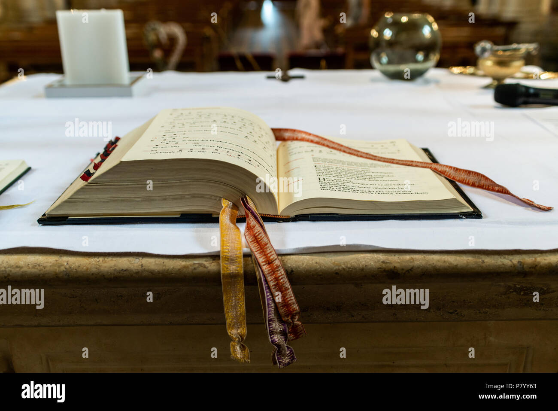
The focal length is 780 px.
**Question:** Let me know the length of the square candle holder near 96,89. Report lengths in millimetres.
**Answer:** 153 millimetres.

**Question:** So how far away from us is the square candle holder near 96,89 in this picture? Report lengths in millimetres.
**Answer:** 1212 millimetres.

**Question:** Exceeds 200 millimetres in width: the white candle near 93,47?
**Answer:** No.

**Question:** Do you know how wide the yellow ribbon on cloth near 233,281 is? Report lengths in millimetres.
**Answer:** 18 millimetres.

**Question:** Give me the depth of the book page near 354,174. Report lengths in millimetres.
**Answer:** 742 millimetres.

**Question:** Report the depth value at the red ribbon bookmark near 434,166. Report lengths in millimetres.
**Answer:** 759 millimetres.

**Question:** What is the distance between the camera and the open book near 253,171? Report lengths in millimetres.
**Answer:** 670 millimetres.

